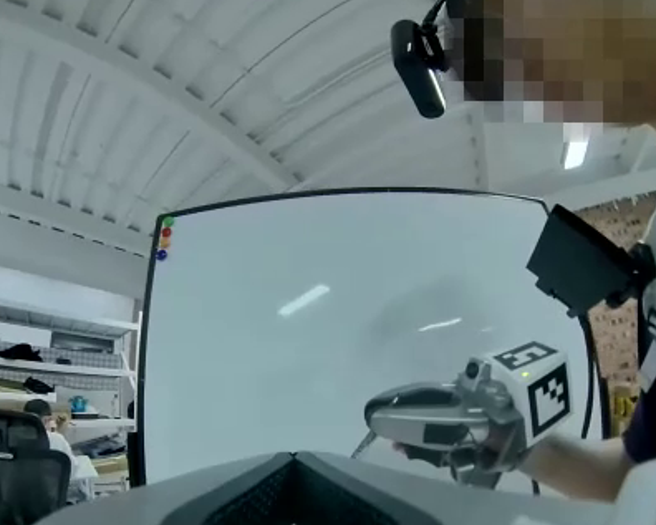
Depth to the point at 270,146, please. Report lengths in metres.
=> 1.8
How much distance separates the camera from the point at 113,363? Report lengths in metres.
=> 1.7
How far back from the lens is the point at 183,186? Report lengths in metres.
=> 1.9
which one is more distant the point at 325,292 or the point at 60,239
=> point at 60,239
Verify: the point at 105,191 has smaller depth from the camera than the point at 265,280. (yes/no)
=> no
